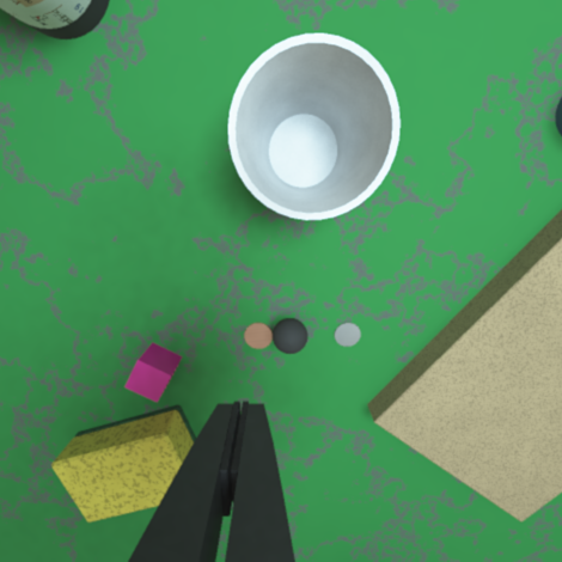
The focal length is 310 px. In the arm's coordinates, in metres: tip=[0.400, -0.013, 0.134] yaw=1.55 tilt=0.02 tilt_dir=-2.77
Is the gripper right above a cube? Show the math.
Cube: at (153, 372)
Spot straight below the gripper: (265, 292)
Error right in the picture: about -0.083 m
Error up in the picture: about -0.054 m
Picture right, in the arm's axes = (cos(yaw), sin(yaw)) = (cos(1.55), sin(1.55)) = (0.021, 1.000)
Picture up, in the arm's axes = (-sin(yaw), cos(yaw)) = (-1.000, 0.021)
Move = error right * picture right + error up * picture up = -0.083 * (0.021, 1.000) + (-0.054) * (-1.000, 0.021) = (0.052, -0.084) m
New position = tip + move = (0.400, -0.013) + (0.052, -0.084) = (0.452, -0.097) m
Length of the move = sqrt(0.052^2 + (-0.084)^2) = 0.099 m
Lined up (within 0.02 m)? 0.099 >= 0.02, so no
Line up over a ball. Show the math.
Ball: at (289, 336)
Spot straight below the gripper: (265, 292)
Error right in the picture: about 0.020 m
Error up in the picture: about -0.025 m
Picture right, in the arm's axes = (cos(yaw), sin(yaw)) = (cos(1.55), sin(1.55)) = (0.021, 1.000)
Picture up, in the arm's axes = (-sin(yaw), cos(yaw)) = (-1.000, 0.021)
Move = error right * picture right + error up * picture up = 0.020 * (0.021, 1.000) + (-0.025) * (-1.000, 0.021) = (0.025, 0.019) m
New position = tip + move = (0.400, -0.013) + (0.025, 0.019) = (0.425, 0.006) m
Length of the move = sqrt(0.025^2 + 0.019^2) = 0.031 m
Lined up before moving (within 0.02 m)? 0.031 >= 0.02, so no
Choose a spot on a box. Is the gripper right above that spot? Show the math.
Box: at (547, 352)
Spot straight below the gripper: (265, 292)
Error right in the picture: about 0.208 m
Error up in the picture: about -0.038 m
Picture right, in the arm's axes = (cos(yaw), sin(yaw)) = (cos(1.55), sin(1.55)) = (0.021, 1.000)
Picture up, in the arm's axes = (-sin(yaw), cos(yaw)) = (-1.000, 0.021)
Move = error right * picture right + error up * picture up = 0.208 * (0.021, 1.000) + (-0.038) * (-1.000, 0.021) = (0.042, 0.207) m
New position = tip + move = (0.400, -0.013) + (0.042, 0.207) = (0.442, 0.194) m
Length of the move = sqrt(0.042^2 + 0.207^2) = 0.211 m
Lined up (within 0.02 m)? 0.211 >= 0.02, so no
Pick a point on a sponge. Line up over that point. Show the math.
Sponge: at (124, 462)
Spot straight below the gripper: (265, 292)
Error right in the picture: about -0.111 m
Error up in the picture: about -0.129 m
Picture right, in the arm's axes = (cos(yaw), sin(yaw)) = (cos(1.55), sin(1.55)) = (0.021, 1.000)
Picture up, in the arm's axes = (-sin(yaw), cos(yaw)) = (-1.000, 0.021)
Move = error right * picture right + error up * picture up = -0.111 * (0.021, 1.000) + (-0.129) * (-1.000, 0.021) = (0.127, -0.114) m
New position = tip + move = (0.400, -0.013) + (0.127, -0.114) = (0.527, -0.127) m
Length of the move = sqrt(0.127^2 + (-0.114)^2) = 0.171 m
Lined up before moving (within 0.02 m)? 0.171 >= 0.02, so no
